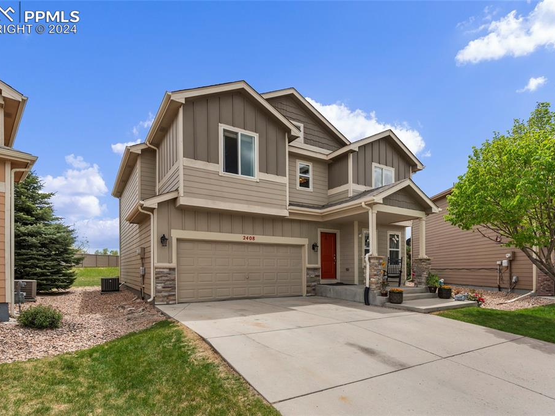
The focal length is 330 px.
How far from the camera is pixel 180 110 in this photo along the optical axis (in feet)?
31.9

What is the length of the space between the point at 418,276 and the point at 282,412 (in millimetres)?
9973

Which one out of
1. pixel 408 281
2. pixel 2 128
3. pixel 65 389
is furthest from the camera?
pixel 408 281

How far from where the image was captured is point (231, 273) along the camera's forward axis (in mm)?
10796

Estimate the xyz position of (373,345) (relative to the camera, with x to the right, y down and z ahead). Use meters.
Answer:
(1.68, 2.42, 5.79)

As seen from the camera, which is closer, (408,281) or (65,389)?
(65,389)

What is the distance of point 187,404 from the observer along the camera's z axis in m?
3.69

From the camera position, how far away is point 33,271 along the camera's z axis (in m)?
13.4

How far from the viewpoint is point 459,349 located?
19.3 ft

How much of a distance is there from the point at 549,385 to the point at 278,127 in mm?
9794

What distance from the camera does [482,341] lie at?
21.1ft

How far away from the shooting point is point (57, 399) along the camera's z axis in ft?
12.9

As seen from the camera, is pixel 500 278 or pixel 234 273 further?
pixel 500 278

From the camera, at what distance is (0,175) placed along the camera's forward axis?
7.50 metres

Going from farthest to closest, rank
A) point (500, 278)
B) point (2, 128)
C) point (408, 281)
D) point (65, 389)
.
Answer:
point (408, 281) → point (500, 278) → point (2, 128) → point (65, 389)

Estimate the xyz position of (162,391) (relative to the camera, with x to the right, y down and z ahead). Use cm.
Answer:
(-144, 228, 403)

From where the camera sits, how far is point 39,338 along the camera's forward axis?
6186 millimetres

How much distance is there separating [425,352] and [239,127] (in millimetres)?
8363

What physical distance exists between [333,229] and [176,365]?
9.73 m

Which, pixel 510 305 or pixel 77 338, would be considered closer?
pixel 77 338

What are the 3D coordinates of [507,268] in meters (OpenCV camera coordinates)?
(10.19, 2.68, 14.74)

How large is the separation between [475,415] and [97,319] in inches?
325

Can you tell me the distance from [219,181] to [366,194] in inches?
211
